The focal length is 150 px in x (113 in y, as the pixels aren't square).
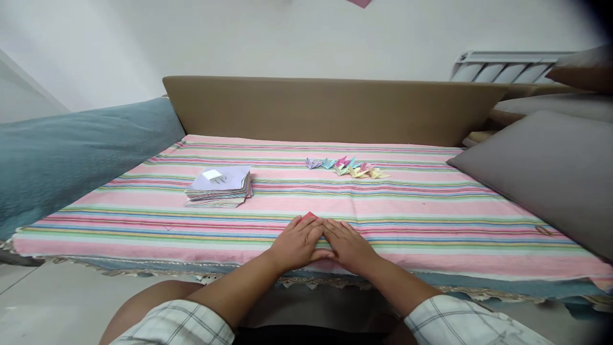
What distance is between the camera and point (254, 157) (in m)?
0.668

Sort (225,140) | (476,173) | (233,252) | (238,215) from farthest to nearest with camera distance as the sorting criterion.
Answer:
1. (225,140)
2. (476,173)
3. (238,215)
4. (233,252)

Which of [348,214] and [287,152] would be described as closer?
[348,214]

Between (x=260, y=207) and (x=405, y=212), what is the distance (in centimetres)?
38.9

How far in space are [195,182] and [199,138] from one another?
543 millimetres

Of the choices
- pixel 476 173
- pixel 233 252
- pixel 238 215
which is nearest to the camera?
pixel 233 252

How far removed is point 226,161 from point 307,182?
36.5cm

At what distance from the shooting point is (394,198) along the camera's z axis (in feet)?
1.457

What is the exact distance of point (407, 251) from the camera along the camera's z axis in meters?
0.326

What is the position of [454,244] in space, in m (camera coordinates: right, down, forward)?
(0.341, 0.209, 0.339)

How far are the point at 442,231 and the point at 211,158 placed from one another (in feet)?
2.660

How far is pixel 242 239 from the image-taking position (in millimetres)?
339

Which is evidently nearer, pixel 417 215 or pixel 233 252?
pixel 233 252

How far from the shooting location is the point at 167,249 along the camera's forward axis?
33.6 centimetres

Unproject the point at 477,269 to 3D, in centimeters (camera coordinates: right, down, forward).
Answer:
(36.3, 26.1, 31.4)

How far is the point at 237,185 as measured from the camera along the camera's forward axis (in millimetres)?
392

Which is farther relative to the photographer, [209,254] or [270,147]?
[270,147]

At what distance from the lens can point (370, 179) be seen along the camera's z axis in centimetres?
53.3

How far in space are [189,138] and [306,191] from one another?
767 millimetres

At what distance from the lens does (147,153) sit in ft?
2.060

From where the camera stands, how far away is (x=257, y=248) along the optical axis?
32.9cm

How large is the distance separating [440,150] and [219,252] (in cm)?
105.7

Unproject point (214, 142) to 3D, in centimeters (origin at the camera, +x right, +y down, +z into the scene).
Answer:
(-42.4, -20.1, 75.8)
